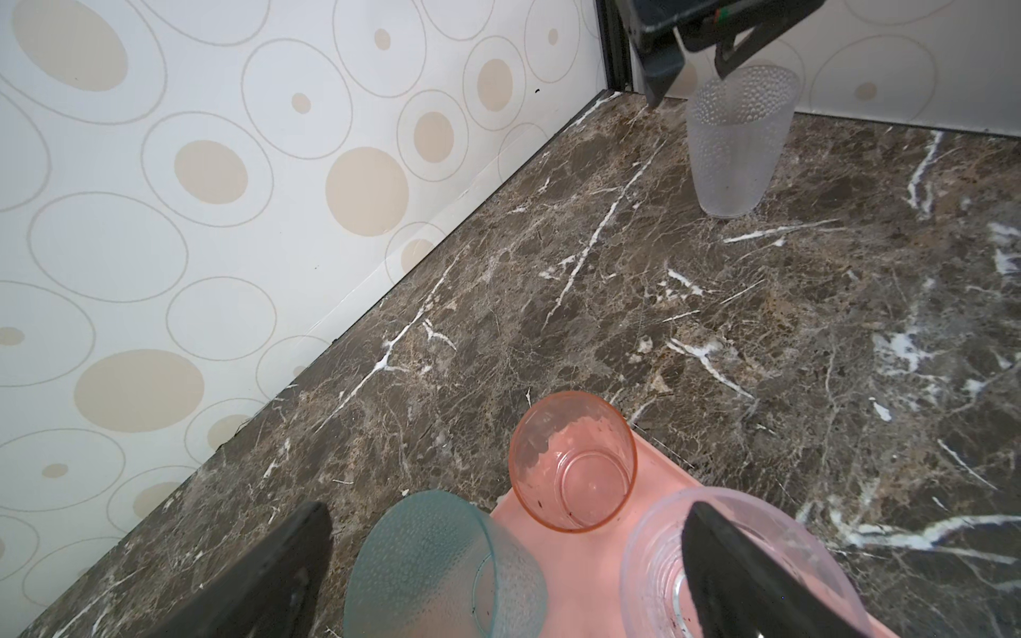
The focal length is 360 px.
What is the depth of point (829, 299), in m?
0.27
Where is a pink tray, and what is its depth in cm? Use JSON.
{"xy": [579, 559], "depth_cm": 24.1}
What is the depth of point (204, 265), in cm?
39.3
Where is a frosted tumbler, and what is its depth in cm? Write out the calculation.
Pixel: (742, 107)
Edges: (687, 124), (781, 151)
Span in the image = √((781 − 687)² + (151 − 124)²) = 98 px
Real span ≈ 7.7 cm
Depth = focal length × real span / span in the image = 360 × 7.7 / 98 = 28.3 cm
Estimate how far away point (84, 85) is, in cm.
29.3
